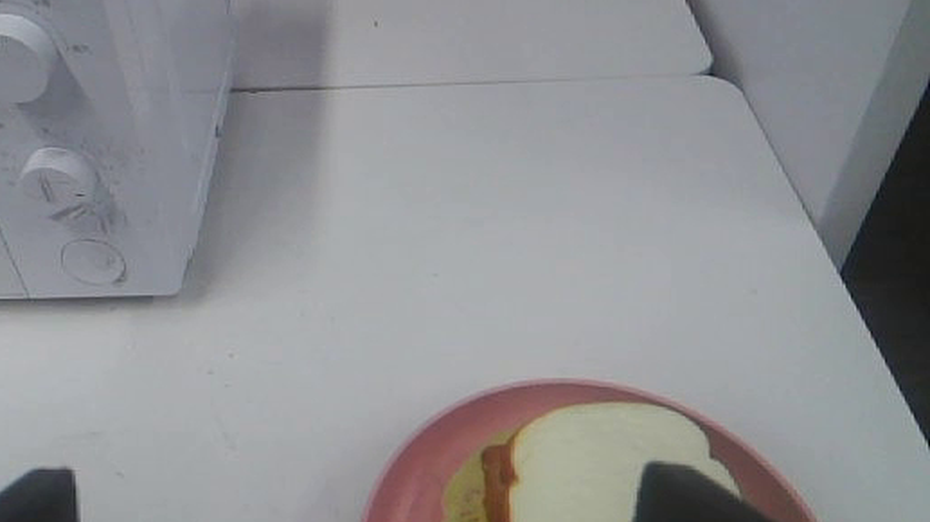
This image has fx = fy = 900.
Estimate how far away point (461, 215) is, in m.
0.600
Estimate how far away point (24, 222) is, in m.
0.495
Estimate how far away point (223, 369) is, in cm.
51.5
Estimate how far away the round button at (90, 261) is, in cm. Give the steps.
Real size ≈ 3.6 cm
Opposite edges: (62, 261), (125, 261)
Size in pixels = 125 - 62 = 63 px
Distance from the camera = focal length · real size / size in pixels = 900 · 3.6 / 63 = 51.4 cm
